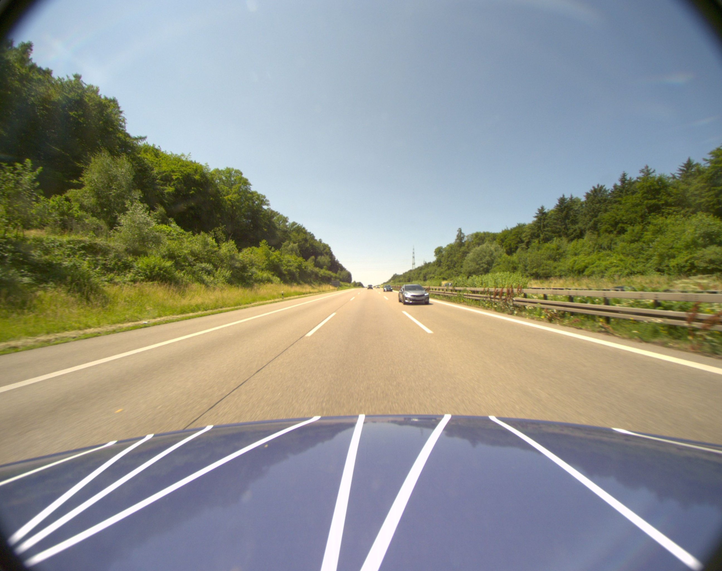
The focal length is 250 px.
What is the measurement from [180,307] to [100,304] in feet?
11.9

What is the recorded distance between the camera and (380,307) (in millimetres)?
17957

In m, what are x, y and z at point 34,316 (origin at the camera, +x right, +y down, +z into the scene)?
(-12.81, 1.08, 9.91)

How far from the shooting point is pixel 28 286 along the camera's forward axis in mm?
11117

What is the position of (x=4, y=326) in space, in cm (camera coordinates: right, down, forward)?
(-1243, 131, 880)

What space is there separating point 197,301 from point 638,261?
54990mm

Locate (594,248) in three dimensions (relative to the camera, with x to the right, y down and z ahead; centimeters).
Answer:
(4120, -704, 4509)

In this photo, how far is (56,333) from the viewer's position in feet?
30.3

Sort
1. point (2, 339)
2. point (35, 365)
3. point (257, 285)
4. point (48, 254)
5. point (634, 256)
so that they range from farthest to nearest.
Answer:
point (634, 256) → point (257, 285) → point (48, 254) → point (2, 339) → point (35, 365)

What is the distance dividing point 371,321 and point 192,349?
22.1 ft

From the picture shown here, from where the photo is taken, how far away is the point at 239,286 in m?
28.6

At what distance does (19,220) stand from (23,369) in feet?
38.4

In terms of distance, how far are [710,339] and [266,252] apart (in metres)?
45.4

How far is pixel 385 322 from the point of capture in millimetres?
10745

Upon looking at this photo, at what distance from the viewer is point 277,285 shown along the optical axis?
37.7 meters

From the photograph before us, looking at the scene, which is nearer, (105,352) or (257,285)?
(105,352)

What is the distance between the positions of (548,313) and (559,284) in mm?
41970

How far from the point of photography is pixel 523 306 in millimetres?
11017

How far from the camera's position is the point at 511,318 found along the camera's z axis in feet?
35.7

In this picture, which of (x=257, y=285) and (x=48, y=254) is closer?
(x=48, y=254)

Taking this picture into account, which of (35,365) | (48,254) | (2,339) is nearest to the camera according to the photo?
(35,365)

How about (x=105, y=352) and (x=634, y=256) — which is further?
(x=634, y=256)

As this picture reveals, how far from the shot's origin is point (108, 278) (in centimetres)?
1474
